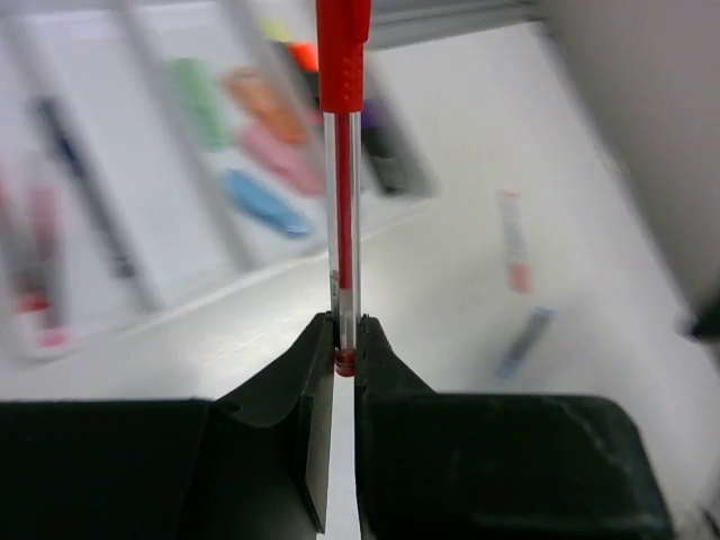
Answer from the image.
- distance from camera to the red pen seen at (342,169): 10.5cm
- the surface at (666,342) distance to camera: 59.3cm
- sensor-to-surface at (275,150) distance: 39.7cm
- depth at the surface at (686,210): 70.7cm
